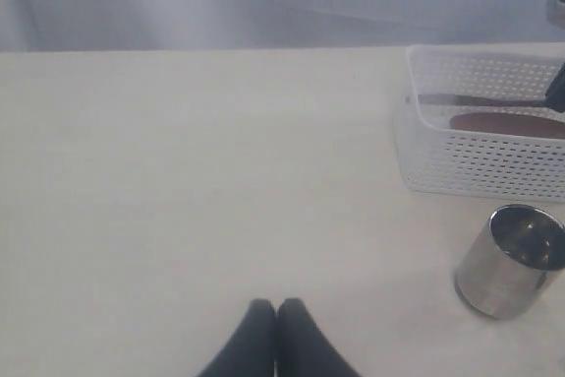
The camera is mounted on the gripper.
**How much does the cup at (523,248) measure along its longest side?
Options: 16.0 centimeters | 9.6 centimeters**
9.6 centimeters

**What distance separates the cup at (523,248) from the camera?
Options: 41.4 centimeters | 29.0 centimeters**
41.4 centimeters

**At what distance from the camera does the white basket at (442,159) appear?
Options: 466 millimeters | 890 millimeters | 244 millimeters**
466 millimeters

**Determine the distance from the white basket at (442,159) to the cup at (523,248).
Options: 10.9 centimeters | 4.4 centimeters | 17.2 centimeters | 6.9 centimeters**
10.9 centimeters

